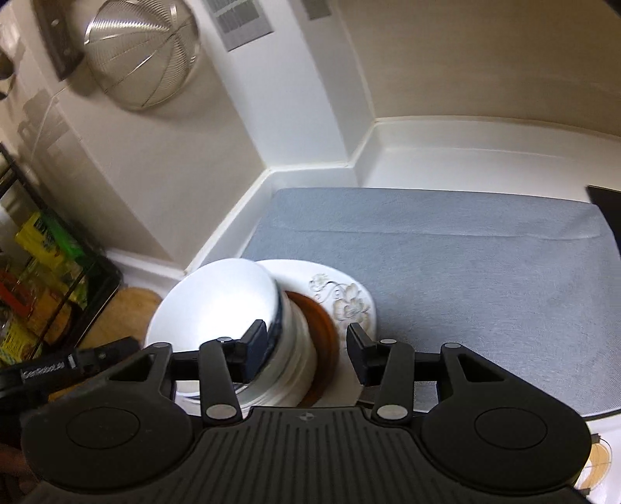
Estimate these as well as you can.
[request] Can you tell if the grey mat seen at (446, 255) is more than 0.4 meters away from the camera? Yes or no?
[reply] No
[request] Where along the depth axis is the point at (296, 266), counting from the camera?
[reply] ~0.315 meters
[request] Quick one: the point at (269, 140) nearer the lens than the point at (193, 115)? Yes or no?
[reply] No
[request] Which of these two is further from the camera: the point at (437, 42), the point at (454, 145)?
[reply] The point at (454, 145)
